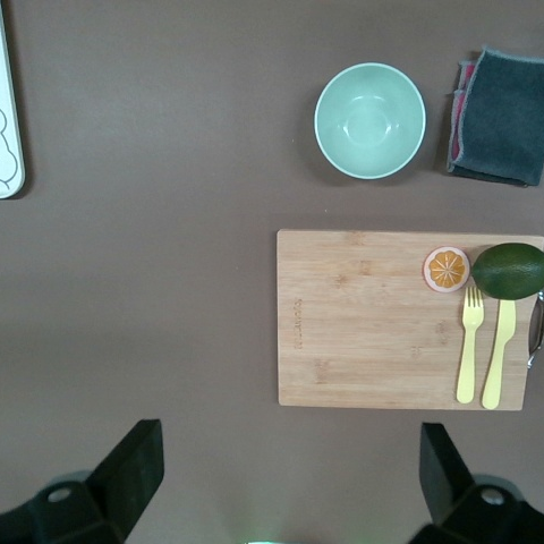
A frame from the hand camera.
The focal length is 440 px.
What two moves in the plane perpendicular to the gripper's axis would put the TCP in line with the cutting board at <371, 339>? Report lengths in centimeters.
Go 7.5 cm to the right and 7.2 cm down.
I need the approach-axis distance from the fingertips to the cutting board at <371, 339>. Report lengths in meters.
Looks like 0.399 m.
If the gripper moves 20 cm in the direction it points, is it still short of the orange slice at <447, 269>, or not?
Yep.
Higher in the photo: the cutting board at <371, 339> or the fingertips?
In the photo, the cutting board at <371, 339> appears higher than the fingertips.
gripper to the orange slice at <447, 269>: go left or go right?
Right, as far as I can tell.
